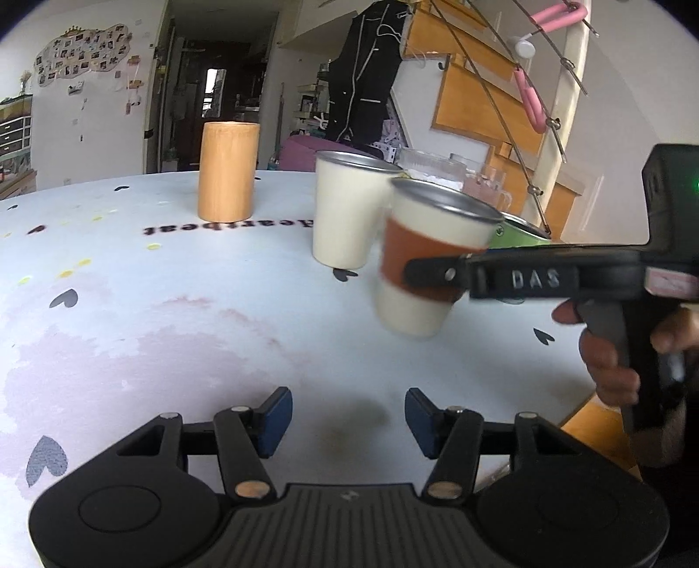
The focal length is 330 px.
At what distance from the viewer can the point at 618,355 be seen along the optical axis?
12.6 cm

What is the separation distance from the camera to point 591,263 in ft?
0.340

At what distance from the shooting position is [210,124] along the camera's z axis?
30.6 centimetres

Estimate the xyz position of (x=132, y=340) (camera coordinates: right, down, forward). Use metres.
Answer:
(-0.140, 0.014, 0.178)

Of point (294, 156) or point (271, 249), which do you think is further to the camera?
point (294, 156)

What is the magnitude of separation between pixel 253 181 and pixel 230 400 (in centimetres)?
29.8

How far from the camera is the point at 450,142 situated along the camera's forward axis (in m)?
0.783

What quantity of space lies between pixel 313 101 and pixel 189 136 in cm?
273.5

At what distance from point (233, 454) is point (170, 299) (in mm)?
188

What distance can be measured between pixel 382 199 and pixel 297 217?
17.5cm

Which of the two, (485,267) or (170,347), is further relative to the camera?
(170,347)

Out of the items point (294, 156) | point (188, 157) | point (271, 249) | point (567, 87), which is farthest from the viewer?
point (188, 157)

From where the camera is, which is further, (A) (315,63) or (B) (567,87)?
(A) (315,63)

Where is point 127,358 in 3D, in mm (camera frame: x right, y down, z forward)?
(-135, 24, 165)

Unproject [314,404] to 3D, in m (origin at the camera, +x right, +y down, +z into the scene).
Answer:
(-0.019, 0.047, 0.173)

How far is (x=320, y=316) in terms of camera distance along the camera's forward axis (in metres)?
0.242

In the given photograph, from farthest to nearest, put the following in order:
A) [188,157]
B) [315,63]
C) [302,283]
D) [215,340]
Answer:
[188,157]
[315,63]
[302,283]
[215,340]

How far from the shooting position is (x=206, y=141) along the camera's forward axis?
30.8 centimetres

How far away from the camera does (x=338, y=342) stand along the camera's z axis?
0.221 metres

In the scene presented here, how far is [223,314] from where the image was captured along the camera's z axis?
0.725ft

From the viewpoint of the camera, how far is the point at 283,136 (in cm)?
237.8

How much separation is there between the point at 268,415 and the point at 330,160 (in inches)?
8.54

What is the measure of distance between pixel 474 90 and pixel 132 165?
8.572 feet
